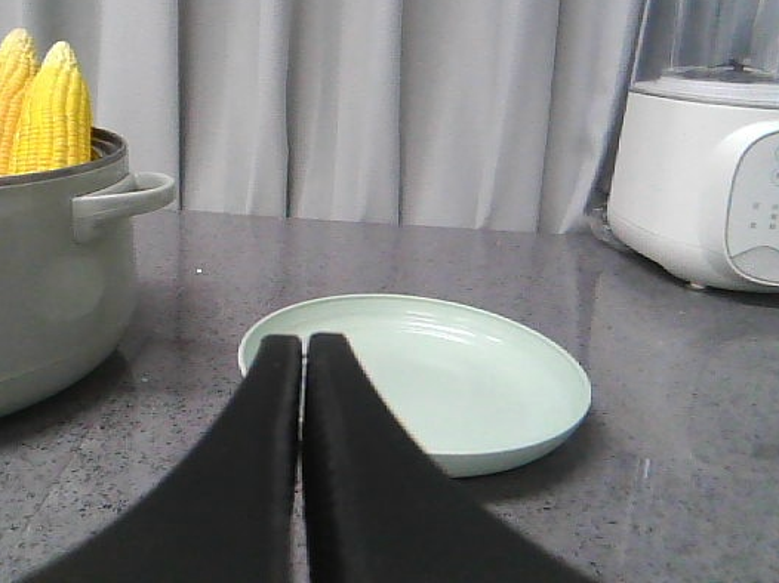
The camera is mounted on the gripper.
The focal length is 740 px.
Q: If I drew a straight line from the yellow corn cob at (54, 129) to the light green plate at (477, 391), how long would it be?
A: 298 mm
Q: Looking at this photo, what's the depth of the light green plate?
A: 437 mm
